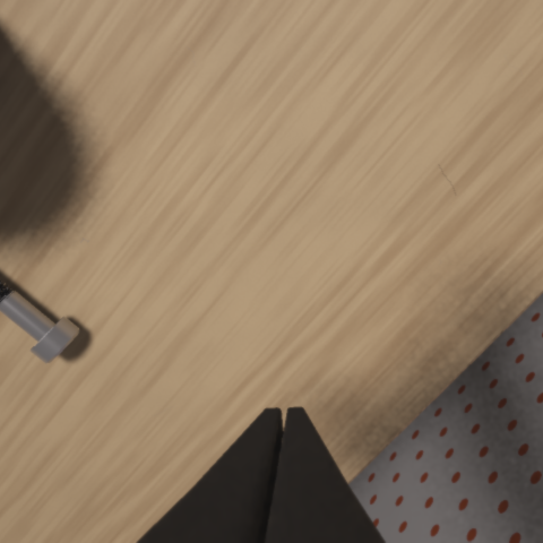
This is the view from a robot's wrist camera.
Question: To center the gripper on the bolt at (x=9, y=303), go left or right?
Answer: Left

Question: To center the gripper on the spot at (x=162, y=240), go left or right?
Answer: Left

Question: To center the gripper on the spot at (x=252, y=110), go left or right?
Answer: Left

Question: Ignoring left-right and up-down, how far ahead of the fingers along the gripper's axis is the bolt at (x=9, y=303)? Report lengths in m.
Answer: About 0.156 meters

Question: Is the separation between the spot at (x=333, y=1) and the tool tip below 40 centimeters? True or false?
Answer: True

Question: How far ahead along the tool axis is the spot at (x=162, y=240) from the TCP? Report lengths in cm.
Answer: About 17.0 centimeters

